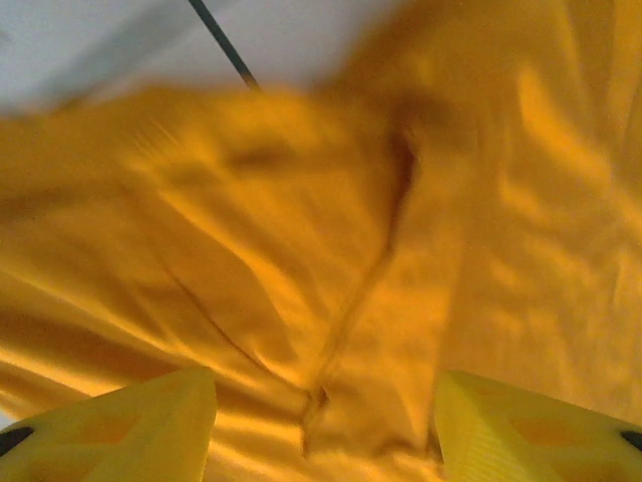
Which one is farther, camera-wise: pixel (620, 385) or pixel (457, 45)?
pixel (620, 385)

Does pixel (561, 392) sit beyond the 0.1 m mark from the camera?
yes

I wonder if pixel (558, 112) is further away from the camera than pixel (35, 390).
yes

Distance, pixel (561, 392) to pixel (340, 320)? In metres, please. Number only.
0.189

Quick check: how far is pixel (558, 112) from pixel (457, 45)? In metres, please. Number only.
0.071

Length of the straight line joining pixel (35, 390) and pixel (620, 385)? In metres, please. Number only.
0.356

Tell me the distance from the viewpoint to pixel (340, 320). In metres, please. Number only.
0.171

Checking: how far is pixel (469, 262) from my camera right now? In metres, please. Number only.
0.202

